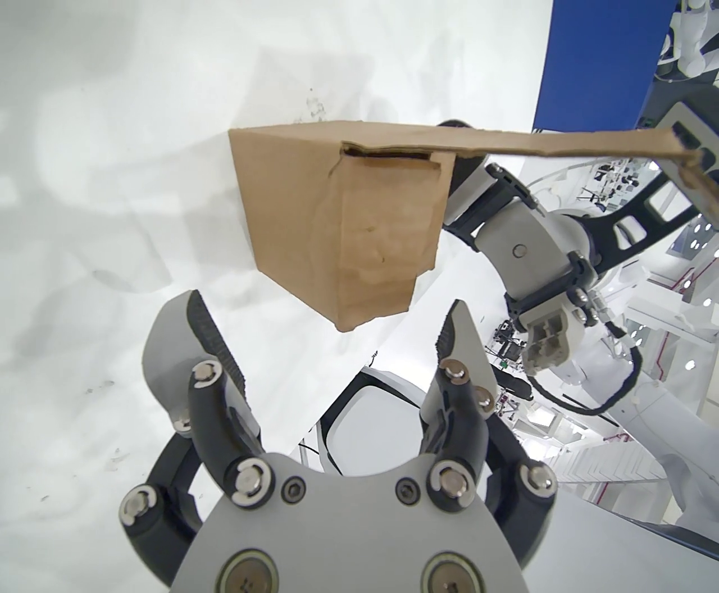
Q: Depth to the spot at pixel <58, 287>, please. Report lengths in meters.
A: 0.107m.
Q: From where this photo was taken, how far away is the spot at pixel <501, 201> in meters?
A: 0.164m.
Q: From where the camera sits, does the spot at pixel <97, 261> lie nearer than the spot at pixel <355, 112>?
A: Yes.
